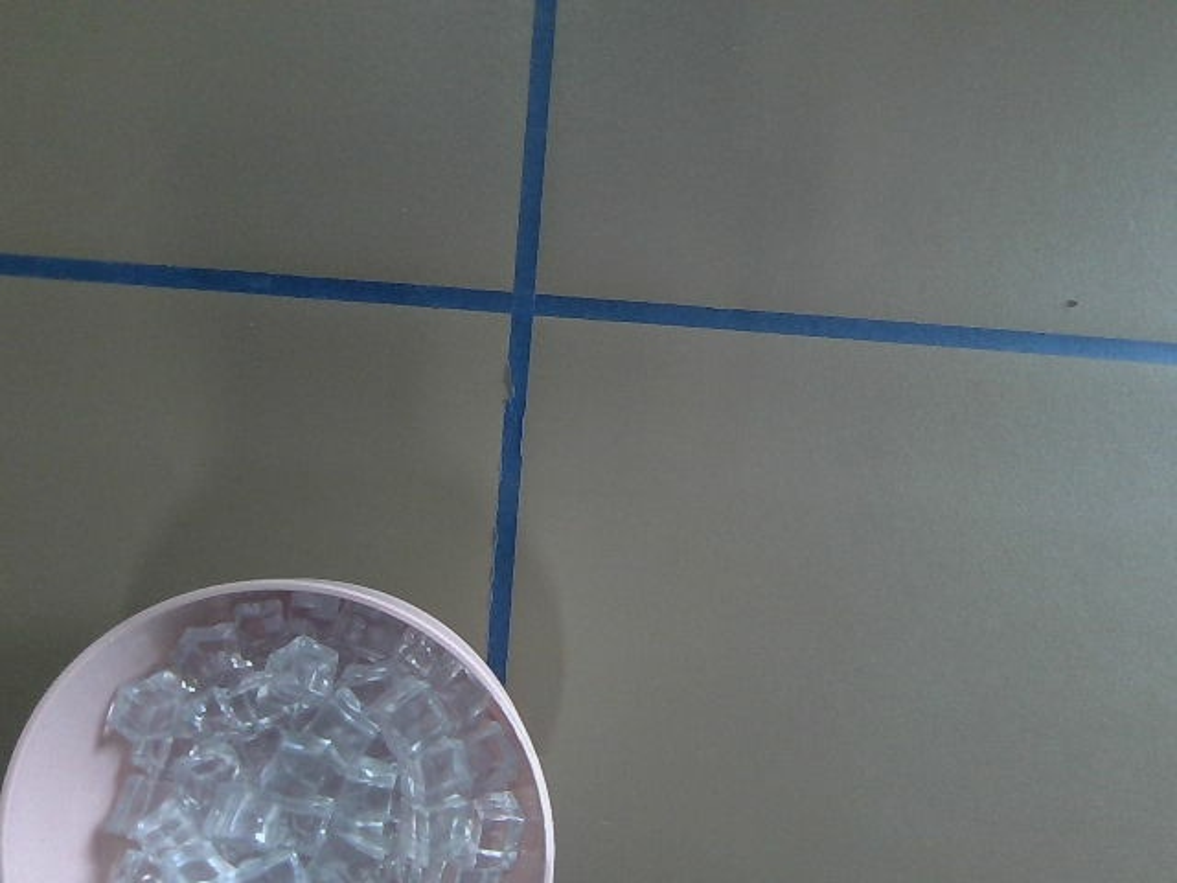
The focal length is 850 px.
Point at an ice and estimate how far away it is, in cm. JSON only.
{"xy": [144, 709], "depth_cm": 34.6}
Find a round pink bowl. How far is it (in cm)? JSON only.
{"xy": [67, 768], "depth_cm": 33.2}
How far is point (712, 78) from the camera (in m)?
0.398
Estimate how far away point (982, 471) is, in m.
0.411
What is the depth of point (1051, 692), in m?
0.418
